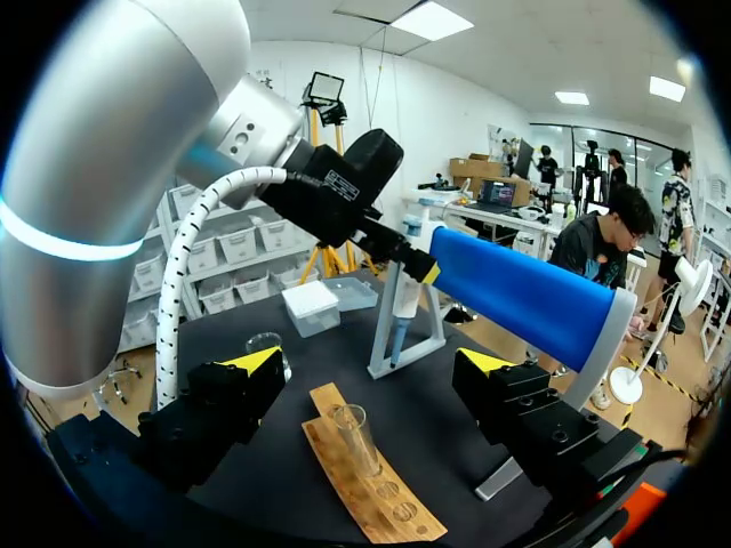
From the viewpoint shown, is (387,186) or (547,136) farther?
(547,136)

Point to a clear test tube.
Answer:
(355, 436)

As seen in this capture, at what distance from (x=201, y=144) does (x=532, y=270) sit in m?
0.26

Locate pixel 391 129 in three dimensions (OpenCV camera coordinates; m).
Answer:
(0.243, -1.587, 2.473)

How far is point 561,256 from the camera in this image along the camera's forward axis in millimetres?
809

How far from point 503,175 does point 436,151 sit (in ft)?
5.96

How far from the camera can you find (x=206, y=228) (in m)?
1.66

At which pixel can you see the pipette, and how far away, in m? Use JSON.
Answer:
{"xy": [406, 299], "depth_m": 0.285}

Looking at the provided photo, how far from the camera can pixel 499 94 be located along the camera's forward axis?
124.68 inches

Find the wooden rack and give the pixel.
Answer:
[371,485]

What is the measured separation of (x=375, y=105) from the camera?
2.27 meters

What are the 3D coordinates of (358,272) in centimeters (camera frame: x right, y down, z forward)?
(-4.1, 1.9, 80.7)

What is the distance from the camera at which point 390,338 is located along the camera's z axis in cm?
49.5

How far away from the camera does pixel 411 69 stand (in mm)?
2299

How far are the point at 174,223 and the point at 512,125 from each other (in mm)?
5457

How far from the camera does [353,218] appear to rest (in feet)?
0.64

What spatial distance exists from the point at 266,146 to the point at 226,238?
164.3 cm

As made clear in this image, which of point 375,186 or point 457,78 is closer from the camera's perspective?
point 375,186

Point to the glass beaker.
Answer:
(265,344)

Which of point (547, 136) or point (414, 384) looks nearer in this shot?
point (414, 384)

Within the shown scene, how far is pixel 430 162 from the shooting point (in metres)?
2.89
